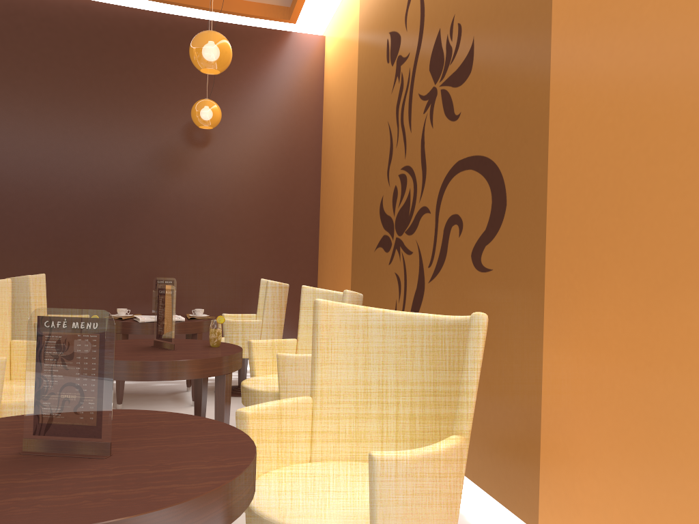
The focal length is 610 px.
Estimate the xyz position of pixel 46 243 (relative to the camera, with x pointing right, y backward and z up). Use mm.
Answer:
(-3006, -6011, 180)

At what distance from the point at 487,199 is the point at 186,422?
1.82 metres

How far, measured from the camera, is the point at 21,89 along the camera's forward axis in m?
5.91

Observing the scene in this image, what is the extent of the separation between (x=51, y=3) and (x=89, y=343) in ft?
19.3

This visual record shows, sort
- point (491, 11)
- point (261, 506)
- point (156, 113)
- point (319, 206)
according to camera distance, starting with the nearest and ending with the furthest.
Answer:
point (261, 506)
point (491, 11)
point (156, 113)
point (319, 206)

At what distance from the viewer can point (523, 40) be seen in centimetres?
265

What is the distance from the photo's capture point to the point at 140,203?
20.8 feet

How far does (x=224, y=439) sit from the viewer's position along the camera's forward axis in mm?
1552

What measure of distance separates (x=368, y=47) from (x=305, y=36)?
201 cm

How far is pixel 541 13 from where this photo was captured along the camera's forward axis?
2513 millimetres

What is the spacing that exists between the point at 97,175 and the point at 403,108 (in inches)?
141

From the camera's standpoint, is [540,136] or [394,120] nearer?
[540,136]

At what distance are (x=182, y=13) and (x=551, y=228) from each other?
5613 mm

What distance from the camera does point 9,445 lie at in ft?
4.76

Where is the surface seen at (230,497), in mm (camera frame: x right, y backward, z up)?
(-247, -1257, -490)

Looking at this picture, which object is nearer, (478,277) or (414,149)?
(478,277)

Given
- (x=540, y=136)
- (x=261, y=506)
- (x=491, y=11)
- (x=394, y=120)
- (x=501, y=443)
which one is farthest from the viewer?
(x=394, y=120)

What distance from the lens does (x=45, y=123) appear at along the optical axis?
601 centimetres

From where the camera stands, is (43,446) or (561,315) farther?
(561,315)

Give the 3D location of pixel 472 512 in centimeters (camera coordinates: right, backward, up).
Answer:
(58, -285, -118)

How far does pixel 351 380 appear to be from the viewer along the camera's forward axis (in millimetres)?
2137

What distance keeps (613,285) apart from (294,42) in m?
5.66

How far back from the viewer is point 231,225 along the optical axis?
6.64 meters
